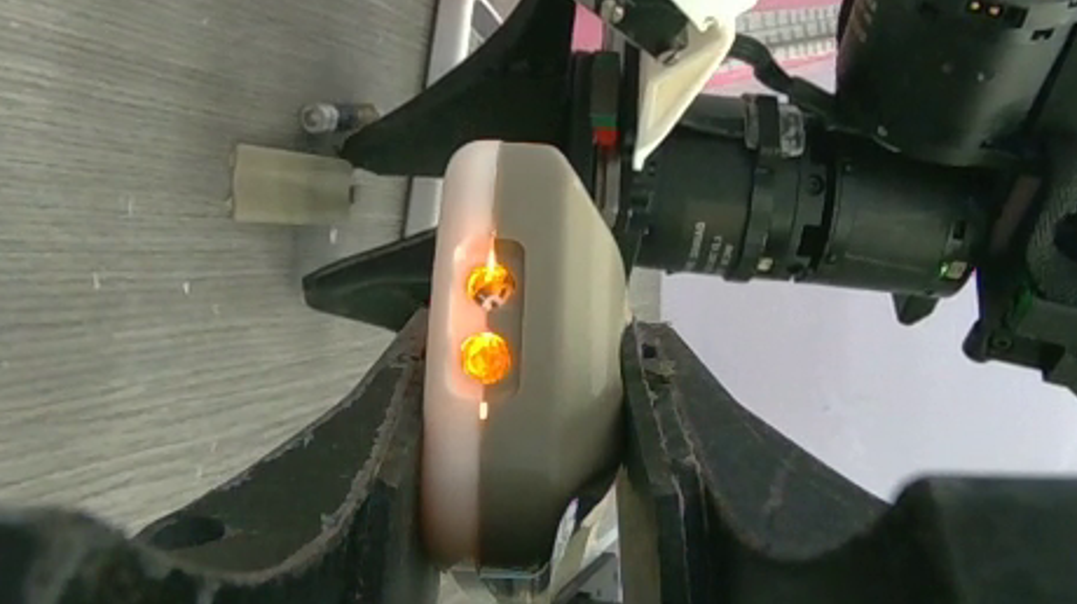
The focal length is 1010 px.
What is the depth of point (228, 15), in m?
0.309
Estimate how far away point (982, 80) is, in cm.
25.9
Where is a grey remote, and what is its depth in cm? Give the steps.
Location: (523, 235)
Edge pixels: (421, 375), (617, 389)
Size in the image = √((617 - 421)² + (389 - 375)²) = 196 px
Actual size ≈ 2.1 cm
Depth = focal length × actual size / size in the image = 1010 × 2.1 / 196 = 10.8 cm
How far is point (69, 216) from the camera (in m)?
0.251
